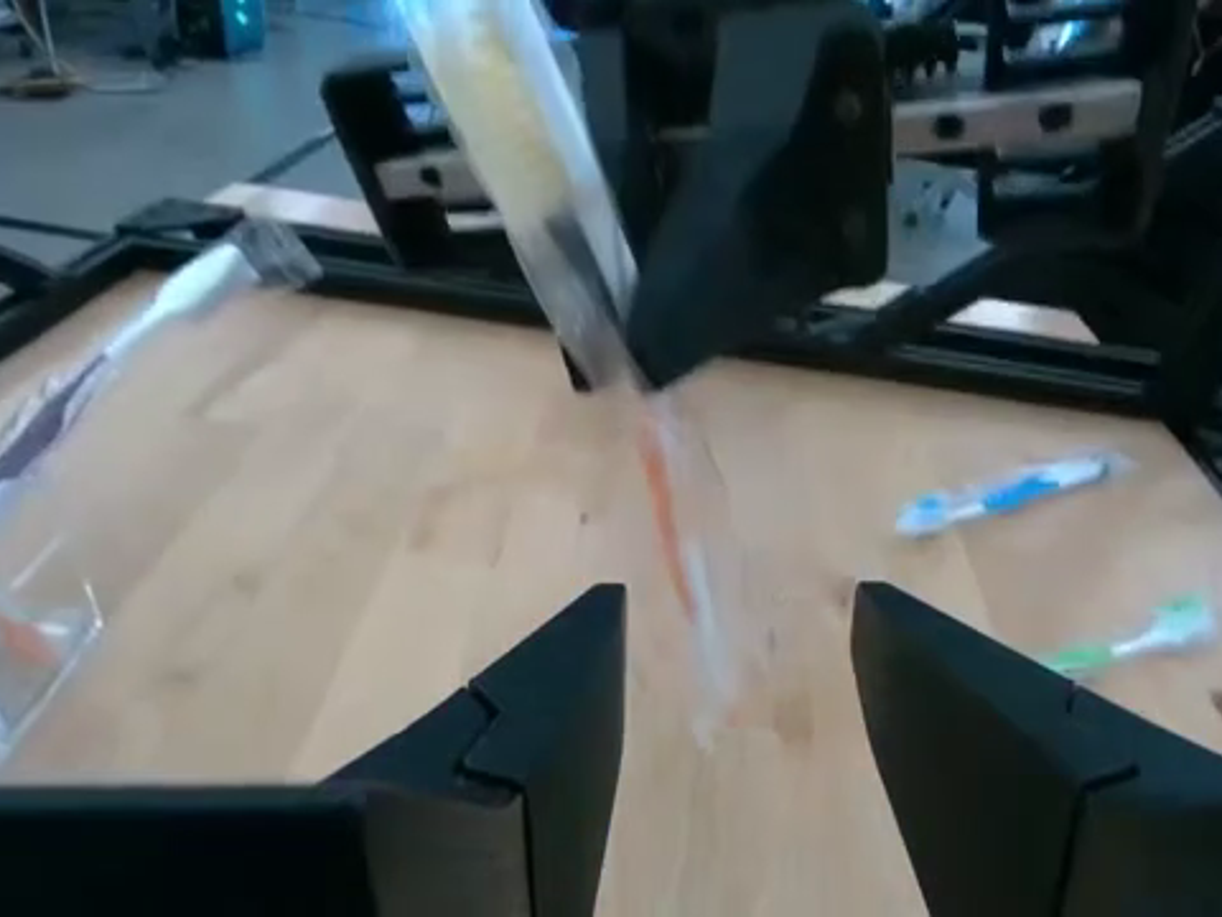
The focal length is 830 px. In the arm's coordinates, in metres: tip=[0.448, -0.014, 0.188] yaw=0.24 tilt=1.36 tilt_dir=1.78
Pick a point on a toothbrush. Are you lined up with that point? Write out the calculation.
Toothbrush: pixel (1179, 627)
Going straight down, the gripper lands: below the image
Offset right in the image ≈ 0.267 m
Offset up in the image ≈ 0.214 m
Image right, in the arm's axes = (cos(yaw), sin(yaw)) = (cos(0.24), sin(0.24)) = (0.971, 0.238)
Image up, in the arm's axes = (-sin(yaw), cos(yaw)) = (-0.238, 0.971)
Move = offset right · image right + offset up · image up = 0.267 · (0.971, 0.238) + 0.214 · (-0.238, 0.971) = (0.208, 0.271) m
New position = tip + move = (0.448, -0.014) + (0.208, 0.271) = (0.656, 0.257) m
Length of the move = √(0.208² + 0.271²) = 0.342 m
Lined up (within 0.02 m)? 0.342 ≥ 0.02, so no
